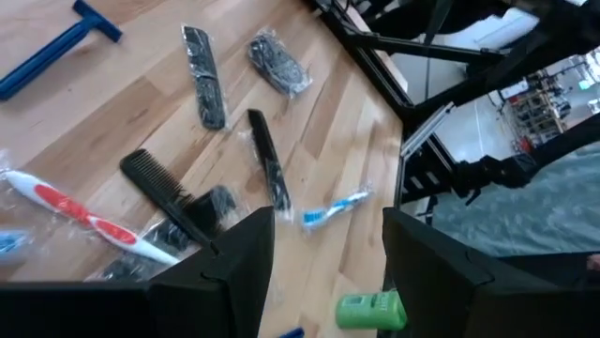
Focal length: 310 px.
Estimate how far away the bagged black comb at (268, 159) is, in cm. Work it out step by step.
Physical size ≈ 12.7 cm
Edges: (254, 110), (284, 210)
Size in the image = √((284 - 254)² + (210 - 110)²) = 104 px
Distance = focal length × physical size / size in the image = 310 × 12.7 / 104 = 37.9 cm
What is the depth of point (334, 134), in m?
0.486
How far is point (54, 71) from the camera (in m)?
0.238
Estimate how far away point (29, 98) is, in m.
0.221
